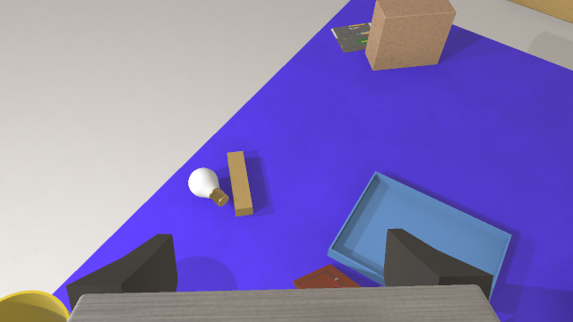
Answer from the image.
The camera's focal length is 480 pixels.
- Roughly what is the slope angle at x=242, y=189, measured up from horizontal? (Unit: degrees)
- 0 degrees
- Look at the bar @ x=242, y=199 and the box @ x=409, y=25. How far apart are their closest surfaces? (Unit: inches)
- 8.6 inches
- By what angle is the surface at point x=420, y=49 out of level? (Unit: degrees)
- 90 degrees
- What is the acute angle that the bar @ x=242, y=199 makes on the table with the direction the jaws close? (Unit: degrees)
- 81 degrees
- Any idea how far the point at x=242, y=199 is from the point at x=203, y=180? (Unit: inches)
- 1.7 inches
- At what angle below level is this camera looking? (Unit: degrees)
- 52 degrees
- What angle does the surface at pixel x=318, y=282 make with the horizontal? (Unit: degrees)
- 41 degrees
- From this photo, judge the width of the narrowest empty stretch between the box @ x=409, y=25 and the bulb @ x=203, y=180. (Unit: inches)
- 10.3 inches
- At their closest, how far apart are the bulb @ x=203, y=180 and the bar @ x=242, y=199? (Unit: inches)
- 0.2 inches
